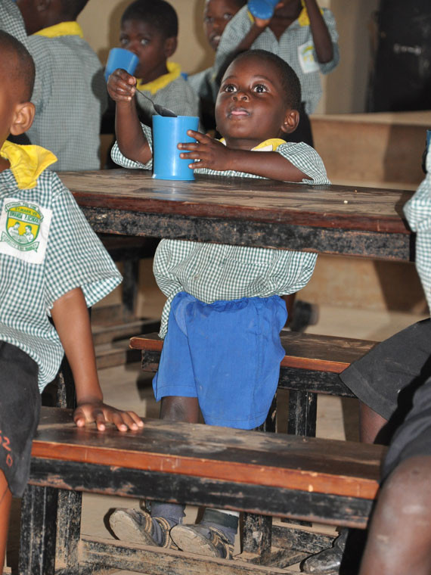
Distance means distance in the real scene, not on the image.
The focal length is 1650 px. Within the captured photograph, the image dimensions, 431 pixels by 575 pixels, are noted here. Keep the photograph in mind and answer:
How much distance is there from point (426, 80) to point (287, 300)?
6745mm

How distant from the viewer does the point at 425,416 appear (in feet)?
7.64

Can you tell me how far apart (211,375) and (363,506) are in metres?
1.43

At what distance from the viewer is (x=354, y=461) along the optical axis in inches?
98.2

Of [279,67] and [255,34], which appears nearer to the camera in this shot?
[279,67]

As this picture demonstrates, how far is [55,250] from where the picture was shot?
9.31ft

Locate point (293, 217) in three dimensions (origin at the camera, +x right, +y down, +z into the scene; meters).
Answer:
(0.13, -0.11, 2.69)

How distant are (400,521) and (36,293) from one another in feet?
3.00

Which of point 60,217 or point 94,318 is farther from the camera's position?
point 94,318

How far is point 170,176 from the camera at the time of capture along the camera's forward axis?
145 inches

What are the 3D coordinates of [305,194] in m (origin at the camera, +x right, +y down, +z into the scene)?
(0.18, -0.19, 3.32)

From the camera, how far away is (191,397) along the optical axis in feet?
12.5

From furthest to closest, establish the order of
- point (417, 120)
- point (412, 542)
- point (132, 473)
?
point (417, 120) > point (132, 473) > point (412, 542)

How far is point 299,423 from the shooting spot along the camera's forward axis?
13.0ft

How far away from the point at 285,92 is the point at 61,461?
6.71ft

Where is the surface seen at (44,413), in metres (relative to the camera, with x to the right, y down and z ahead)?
(-0.30, 0.22, 2.85)

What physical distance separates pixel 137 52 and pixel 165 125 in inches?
156

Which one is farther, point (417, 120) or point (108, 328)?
point (417, 120)

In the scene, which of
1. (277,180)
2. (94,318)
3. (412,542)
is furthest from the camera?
(94,318)

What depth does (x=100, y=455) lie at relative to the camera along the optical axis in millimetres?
2502

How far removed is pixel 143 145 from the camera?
13.6ft

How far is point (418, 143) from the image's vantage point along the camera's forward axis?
1008 centimetres

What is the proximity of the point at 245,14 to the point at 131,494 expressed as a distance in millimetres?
4840
